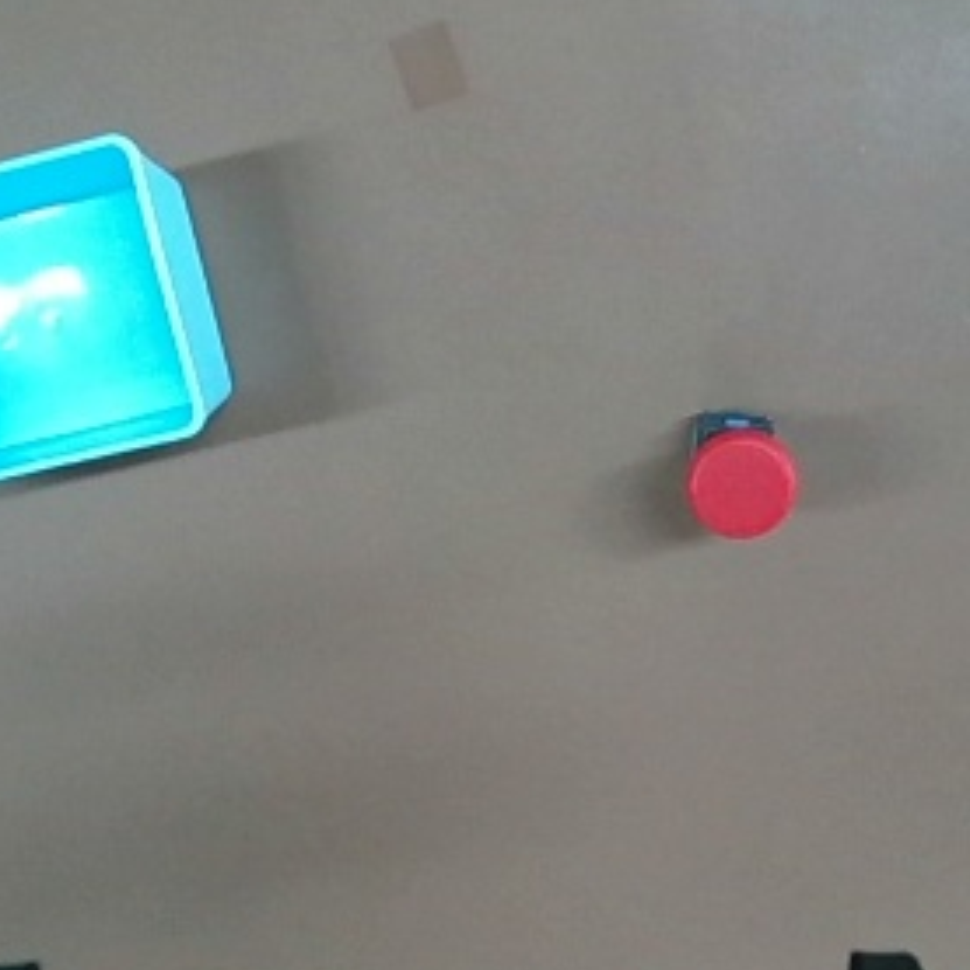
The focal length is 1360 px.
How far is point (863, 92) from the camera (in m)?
0.527
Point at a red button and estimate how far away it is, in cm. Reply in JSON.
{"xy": [744, 481], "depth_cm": 47.4}
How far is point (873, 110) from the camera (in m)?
0.528
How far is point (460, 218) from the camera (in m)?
0.539
